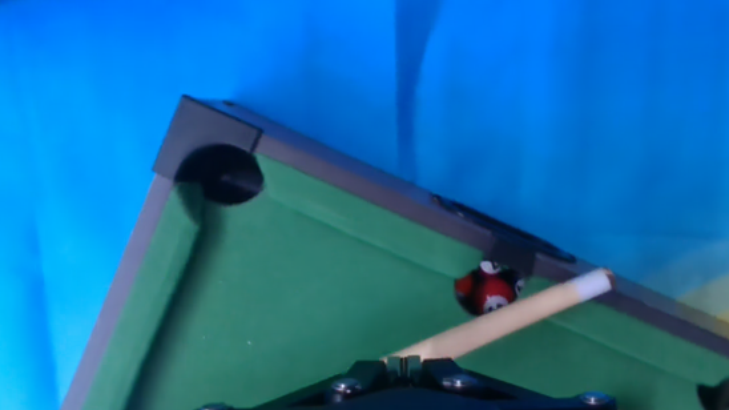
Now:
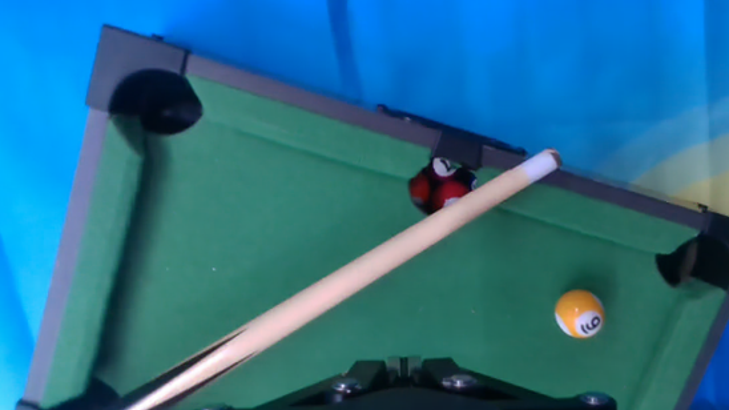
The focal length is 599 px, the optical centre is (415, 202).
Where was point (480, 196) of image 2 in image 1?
[529, 307]
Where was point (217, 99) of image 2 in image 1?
[281, 179]
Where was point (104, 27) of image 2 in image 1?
[183, 97]
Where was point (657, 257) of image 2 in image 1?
[699, 387]
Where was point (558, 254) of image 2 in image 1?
[597, 371]
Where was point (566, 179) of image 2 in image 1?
[617, 299]
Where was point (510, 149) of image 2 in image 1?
[560, 257]
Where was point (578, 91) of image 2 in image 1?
[631, 202]
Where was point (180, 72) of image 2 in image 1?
[249, 150]
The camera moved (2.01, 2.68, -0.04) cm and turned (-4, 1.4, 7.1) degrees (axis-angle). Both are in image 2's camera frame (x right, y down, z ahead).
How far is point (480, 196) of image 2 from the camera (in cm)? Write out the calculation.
Same point in image 1: (529, 307)
Lens distortion: small
Without the rotation = (529, 307) rotated by (4, -1.4, -7.1) degrees = (522, 250)
Parallax in y = 250 − 196 = 54 px
Pixels from centre = 250 − 202 = 48 px
Depth = (focal length × move down − pixels from centre × move ahead) ÷ parallax = (599 × 2.68 − 48 × (-0.04)) ÷ 54 = (1605.32 − (-1.92)) ÷ 54 = 1607.24 ÷ 54 = 29.8 cm
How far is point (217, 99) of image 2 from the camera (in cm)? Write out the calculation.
Same point in image 1: (281, 179)
Lens distortion: small
Without the rotation = (281, 179) rotated by (4, -1.4, -7.1) degrees = (261, 155)
Parallax in y = 155 − 99 = 56 px
Pixels from centre = 155 − 202 = -47 px
Depth = (focal length × move down − pixels from centre × move ahead) ÷ parallax = (599 × 2.68 − (-47) × (-0.04)) ÷ 56 = (1605.32 − 1.88) ÷ 56 = 1603.44 ÷ 56 = 28.6 cm
